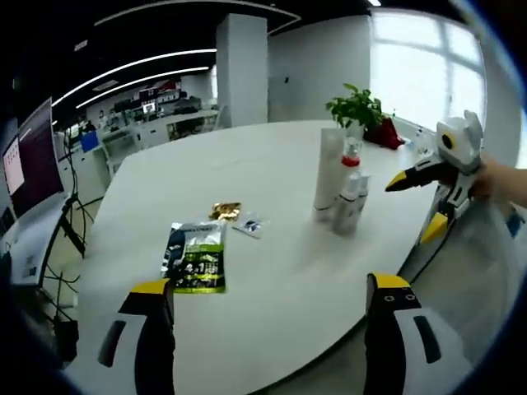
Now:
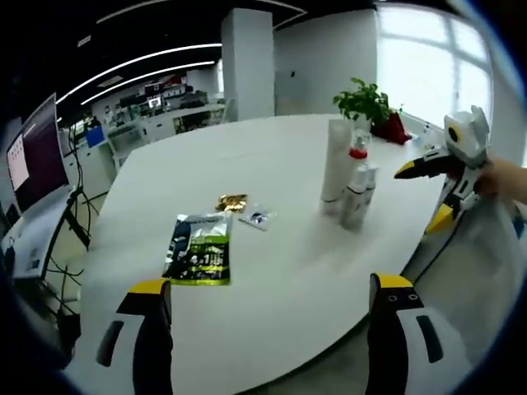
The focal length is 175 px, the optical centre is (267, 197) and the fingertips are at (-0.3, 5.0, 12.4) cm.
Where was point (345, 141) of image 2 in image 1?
[337, 150]
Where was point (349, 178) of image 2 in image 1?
[341, 186]
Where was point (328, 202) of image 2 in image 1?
[321, 210]
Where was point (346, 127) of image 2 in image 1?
[338, 136]
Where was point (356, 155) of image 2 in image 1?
[349, 163]
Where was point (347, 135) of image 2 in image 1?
[339, 143]
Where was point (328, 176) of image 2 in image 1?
[321, 184]
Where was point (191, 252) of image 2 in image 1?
[186, 261]
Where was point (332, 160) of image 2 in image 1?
[324, 169]
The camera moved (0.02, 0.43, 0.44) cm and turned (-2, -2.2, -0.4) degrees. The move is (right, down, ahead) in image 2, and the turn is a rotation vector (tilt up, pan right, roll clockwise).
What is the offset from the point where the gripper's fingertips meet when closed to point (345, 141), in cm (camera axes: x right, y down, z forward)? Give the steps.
Match in image 1: (337, 150)
Lens distortion: too large to triangulate
Depth by eye ~ 26.6 cm
Right of the camera ~ 13.2 cm
Down from the camera ~ -9.5 cm
From the fingertips = (right, down, depth) - fingertips = (13.2, -9.5, 26.6) - (-0.3, 5.0, 12.4) = (13.5, -14.5, 14.2) cm
Between the fingers? no
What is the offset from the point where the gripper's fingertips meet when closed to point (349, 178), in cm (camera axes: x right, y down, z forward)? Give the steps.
Match in image 1: (341, 186)
Lens distortion: small
With the camera's turn undone = (341, 186) rotated by (2, 2.2, 0.4) degrees = (349, 180)
Shift in y = 180 - 178 = 2 px, too small to triangulate
Depth by eye ~ 31.4 cm
Right of the camera ~ 16.0 cm
Down from the camera ~ -3.6 cm
From the fingertips = (right, down, depth) - fingertips = (16.0, -3.6, 31.4) - (-0.3, 5.0, 12.4) = (16.3, -8.6, 19.0) cm
Between the fingers? no
